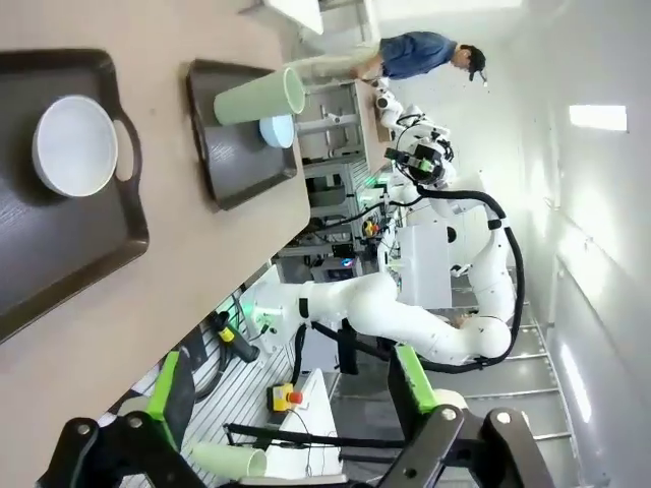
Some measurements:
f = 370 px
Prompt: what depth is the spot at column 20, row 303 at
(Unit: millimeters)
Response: 303 millimeters

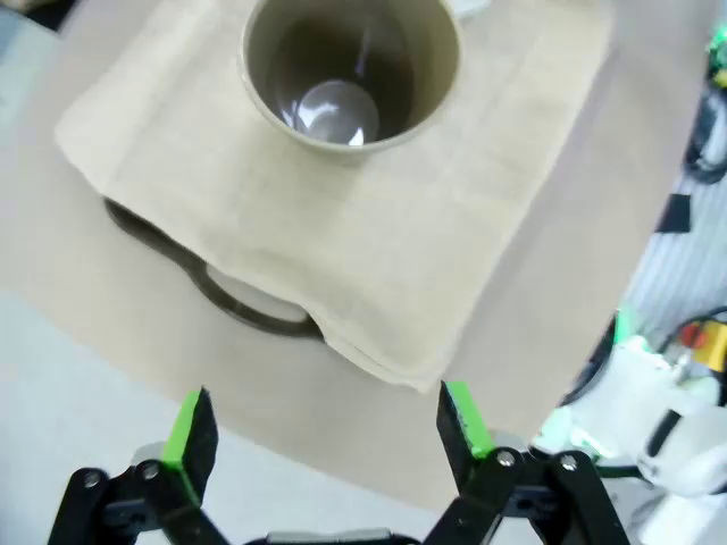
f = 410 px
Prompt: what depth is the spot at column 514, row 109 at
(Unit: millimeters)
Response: 297 millimeters

